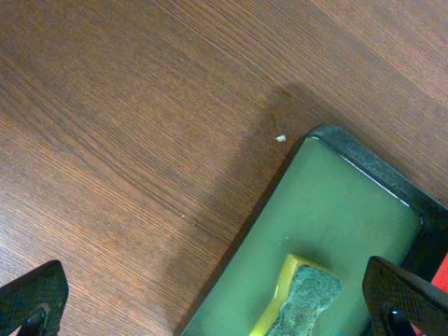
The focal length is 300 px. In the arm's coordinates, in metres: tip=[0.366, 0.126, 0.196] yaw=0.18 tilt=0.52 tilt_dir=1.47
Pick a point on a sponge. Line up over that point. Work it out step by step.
Sponge: pixel (308, 289)
Going straight down, the gripper lands at: (183, 212)
Offset right in the image ≈ 0.119 m
Offset up in the image ≈ -0.072 m
Image right, in the arm's axes = (cos(yaw), sin(yaw)) = (cos(0.18), sin(0.18)) = (0.984, 0.179)
Image up, in the arm's axes = (-sin(yaw), cos(yaw)) = (-0.179, 0.984)
Move = offset right · image right + offset up · image up = 0.119 · (0.984, 0.179) + (-0.072) · (-0.179, 0.984) = (0.130, -0.050) m
Goal = tip + move = (0.366, 0.126) + (0.130, -0.050) = (0.496, 0.076) m
Length of the move = √(0.130² + (-0.050)²) = 0.139 m
Lined up before the move (within 0.02 m)? 0.139 ≥ 0.02, so no
